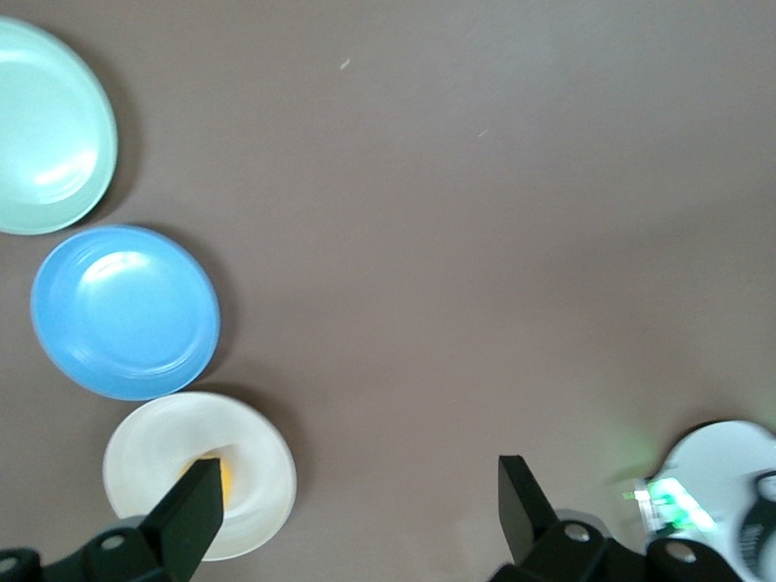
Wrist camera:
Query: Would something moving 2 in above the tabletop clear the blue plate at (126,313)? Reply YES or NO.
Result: YES
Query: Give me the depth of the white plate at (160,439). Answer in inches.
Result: 22.2
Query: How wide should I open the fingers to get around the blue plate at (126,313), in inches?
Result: 7.8
